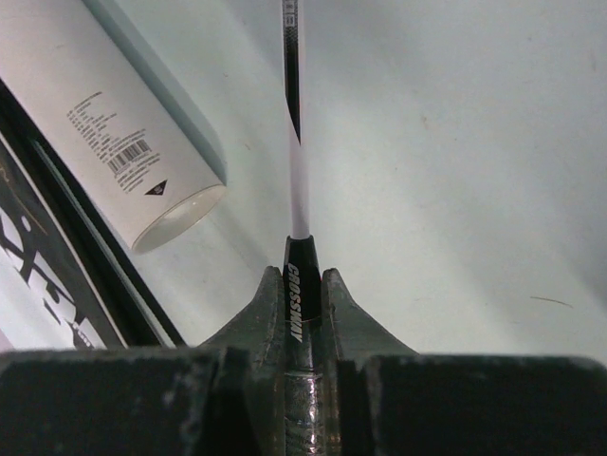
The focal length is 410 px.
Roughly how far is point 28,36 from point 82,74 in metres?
0.036

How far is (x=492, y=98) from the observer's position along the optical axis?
15.5cm

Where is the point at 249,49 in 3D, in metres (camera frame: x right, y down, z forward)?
(-0.027, -0.090, 0.207)

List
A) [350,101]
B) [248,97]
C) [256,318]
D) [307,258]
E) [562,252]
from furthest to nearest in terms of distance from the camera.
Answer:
[248,97] > [350,101] > [562,252] > [307,258] > [256,318]

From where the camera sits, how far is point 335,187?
0.212 metres

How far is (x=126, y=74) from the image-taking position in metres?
0.231

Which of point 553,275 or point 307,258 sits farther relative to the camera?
point 553,275

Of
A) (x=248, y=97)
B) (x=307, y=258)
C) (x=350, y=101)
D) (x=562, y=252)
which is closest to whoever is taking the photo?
(x=307, y=258)

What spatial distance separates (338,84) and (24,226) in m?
0.387

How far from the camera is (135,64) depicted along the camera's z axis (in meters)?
0.259

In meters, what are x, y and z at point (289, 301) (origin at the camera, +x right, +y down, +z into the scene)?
(-0.004, 0.022, 0.124)

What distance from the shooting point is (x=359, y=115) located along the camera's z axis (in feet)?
0.617

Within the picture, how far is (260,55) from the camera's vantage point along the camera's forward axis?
205 millimetres

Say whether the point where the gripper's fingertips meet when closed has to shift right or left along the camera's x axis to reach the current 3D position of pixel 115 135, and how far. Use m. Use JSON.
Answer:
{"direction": "left", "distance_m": 0.099}

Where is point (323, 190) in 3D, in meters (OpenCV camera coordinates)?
(0.011, -0.020, 0.217)

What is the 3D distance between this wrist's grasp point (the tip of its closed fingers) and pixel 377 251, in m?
0.074

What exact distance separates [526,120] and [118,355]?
0.162m

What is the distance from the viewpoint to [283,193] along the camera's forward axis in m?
0.233

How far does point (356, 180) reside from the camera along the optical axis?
0.203 meters

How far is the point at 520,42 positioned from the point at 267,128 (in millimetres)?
124

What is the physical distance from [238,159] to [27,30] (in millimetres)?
130

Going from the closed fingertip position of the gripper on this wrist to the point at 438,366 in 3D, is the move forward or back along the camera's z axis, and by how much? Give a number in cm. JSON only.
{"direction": "back", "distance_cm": 11.6}

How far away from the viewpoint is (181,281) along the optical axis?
33.0 cm

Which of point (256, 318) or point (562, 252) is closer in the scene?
point (256, 318)

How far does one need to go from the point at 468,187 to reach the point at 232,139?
0.133m

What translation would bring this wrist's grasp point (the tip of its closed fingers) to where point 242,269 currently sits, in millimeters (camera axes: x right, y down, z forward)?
(-43, 10, 131)

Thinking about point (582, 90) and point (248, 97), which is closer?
point (582, 90)
